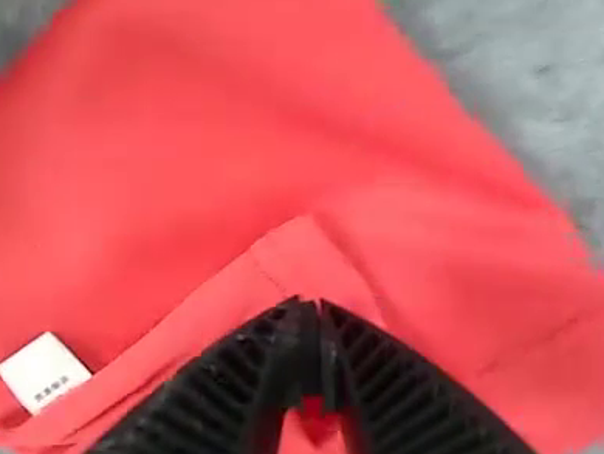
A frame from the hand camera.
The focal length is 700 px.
Question: What does the white label at pixel (39, 372) measure across in inches? Number only.
Answer: 0.8

